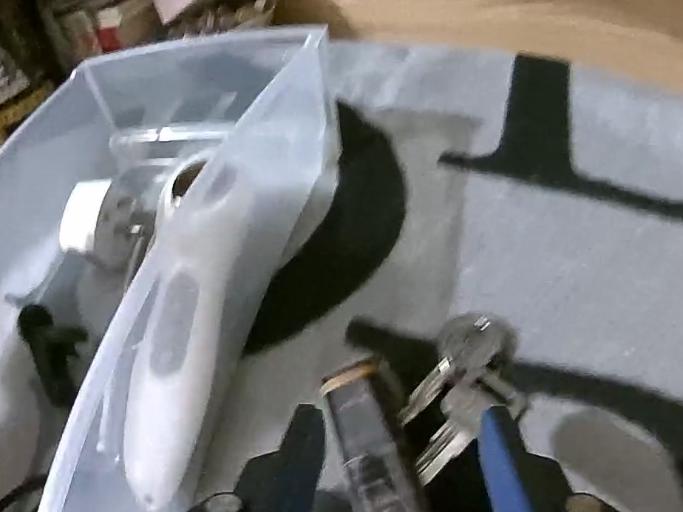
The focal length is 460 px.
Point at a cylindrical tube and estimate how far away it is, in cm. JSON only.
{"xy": [386, 485], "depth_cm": 13.0}
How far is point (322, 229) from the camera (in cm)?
20.7
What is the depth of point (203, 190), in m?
0.124
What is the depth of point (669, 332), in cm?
16.7
